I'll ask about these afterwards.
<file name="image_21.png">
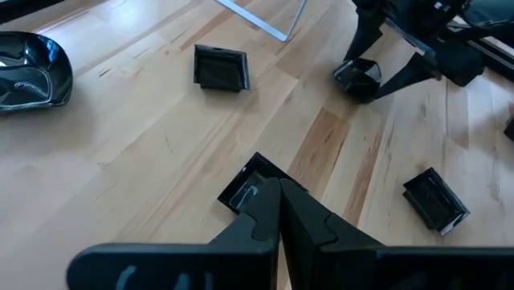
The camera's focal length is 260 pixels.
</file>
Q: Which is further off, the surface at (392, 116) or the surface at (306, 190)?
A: The surface at (392, 116)
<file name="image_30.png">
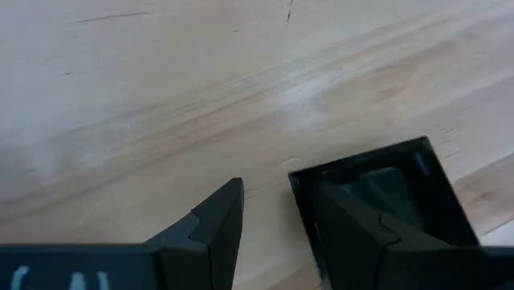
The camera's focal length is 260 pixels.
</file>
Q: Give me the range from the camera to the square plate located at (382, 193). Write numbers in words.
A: One hundred eleven millimetres
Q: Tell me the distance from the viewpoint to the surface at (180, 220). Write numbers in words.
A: Sixty-seven millimetres
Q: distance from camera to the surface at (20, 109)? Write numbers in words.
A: Eighty-three millimetres
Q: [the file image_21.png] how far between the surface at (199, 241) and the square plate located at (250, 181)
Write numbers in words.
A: Sixty-seven millimetres
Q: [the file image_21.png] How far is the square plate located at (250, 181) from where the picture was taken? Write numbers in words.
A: Two hundred forty-one millimetres
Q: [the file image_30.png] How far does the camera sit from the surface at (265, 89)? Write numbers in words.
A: One hundred four millimetres
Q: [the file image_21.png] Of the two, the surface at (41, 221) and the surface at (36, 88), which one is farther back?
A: The surface at (36, 88)
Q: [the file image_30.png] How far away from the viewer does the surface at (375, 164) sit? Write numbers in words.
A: One hundred ten millimetres
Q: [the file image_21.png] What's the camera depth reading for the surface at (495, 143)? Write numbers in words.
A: Four hundred eight millimetres
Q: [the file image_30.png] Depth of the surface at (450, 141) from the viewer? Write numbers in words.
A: One hundred thirty-six millimetres
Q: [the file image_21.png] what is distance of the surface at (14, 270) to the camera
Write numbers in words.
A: One hundred sixty-seven millimetres
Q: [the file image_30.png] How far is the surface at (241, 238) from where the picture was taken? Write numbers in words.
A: One hundred fourteen millimetres
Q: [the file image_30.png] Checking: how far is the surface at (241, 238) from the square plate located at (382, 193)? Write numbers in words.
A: Sixty-three millimetres
